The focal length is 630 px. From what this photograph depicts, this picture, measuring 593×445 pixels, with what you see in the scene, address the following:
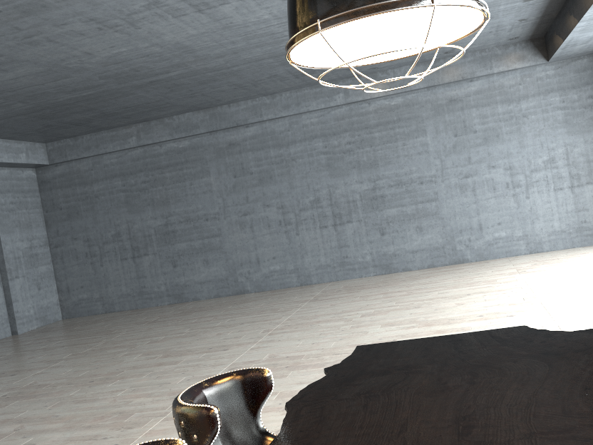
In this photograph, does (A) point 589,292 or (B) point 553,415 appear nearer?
(B) point 553,415

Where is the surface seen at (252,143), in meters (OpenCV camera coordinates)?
(-1.00, -1.79, 14.42)

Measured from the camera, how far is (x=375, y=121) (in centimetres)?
1371

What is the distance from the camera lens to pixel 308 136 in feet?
46.2

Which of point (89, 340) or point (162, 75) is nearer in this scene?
point (162, 75)

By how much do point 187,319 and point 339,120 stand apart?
540cm

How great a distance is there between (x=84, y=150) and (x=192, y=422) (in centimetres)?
1410

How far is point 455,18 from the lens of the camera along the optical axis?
204 cm

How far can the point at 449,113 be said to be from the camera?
525 inches

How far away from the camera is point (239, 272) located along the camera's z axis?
14.7 meters

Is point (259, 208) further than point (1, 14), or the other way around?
point (259, 208)

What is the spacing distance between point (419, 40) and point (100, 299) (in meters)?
14.6

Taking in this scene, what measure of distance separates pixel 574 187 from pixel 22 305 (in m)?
12.4

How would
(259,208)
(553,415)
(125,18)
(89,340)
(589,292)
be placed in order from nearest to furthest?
(553,415), (125,18), (589,292), (89,340), (259,208)

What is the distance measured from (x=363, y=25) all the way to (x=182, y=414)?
1499mm

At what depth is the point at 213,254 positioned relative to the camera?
48.6 feet

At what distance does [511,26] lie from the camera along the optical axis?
37.3 feet

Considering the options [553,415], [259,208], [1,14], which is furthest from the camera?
[259,208]

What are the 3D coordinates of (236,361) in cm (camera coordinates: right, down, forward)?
(-73, 171, 775)

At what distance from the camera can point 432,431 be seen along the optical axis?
2041 mm

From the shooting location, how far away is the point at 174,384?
7.14 metres

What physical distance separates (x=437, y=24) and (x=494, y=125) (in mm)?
11686

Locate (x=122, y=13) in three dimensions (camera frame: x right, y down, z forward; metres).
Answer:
(-2.06, -2.46, 7.53)
